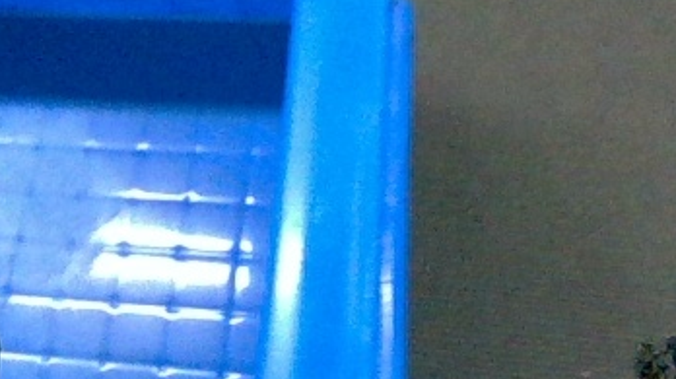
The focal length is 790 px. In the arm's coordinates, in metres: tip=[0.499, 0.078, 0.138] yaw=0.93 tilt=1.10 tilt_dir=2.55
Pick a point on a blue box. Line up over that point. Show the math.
Blue box: at (6, 22)
Where the gripper would land: (312, 347)
Gap right in the picture: about -0.130 m
Gap up in the picture: about 0.200 m
Picture right, in the arm's axes = (cos(yaw), sin(yaw)) = (cos(0.93), sin(0.93)) = (0.598, 0.802)
Picture up, in the arm's axes = (-sin(yaw), cos(yaw)) = (-0.802, 0.598)
Move = gap right * picture right + gap up * picture up = -0.130 * (0.598, 0.802) + 0.200 * (-0.802, 0.598) = (-0.238, 0.015) m
Target = tip + move = (0.499, 0.078) + (-0.238, 0.015) = (0.261, 0.093) m
Length of the move = sqrt((-0.238)^2 + 0.015^2) = 0.238 m
Lined up before the move (within 0.02 m)? 0.238 >= 0.02, so no
